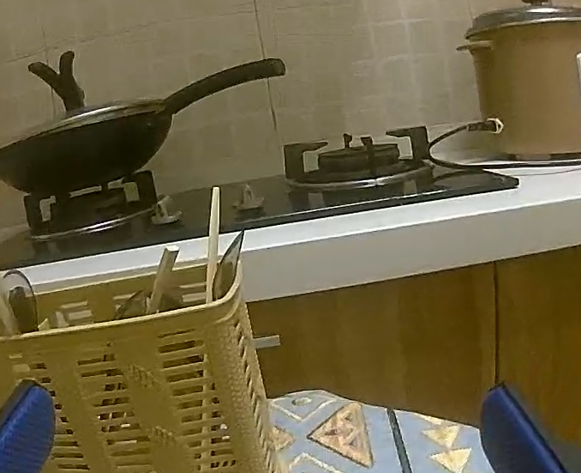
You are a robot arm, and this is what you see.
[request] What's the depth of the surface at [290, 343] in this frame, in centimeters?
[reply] 50 centimeters
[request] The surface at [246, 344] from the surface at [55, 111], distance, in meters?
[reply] 0.92 meters
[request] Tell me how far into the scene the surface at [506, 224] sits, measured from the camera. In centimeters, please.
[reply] 48 centimeters
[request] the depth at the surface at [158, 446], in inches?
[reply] 10 inches
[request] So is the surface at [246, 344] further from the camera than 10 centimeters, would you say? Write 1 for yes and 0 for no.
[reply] 1
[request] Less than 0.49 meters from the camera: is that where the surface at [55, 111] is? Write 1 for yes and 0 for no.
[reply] 0
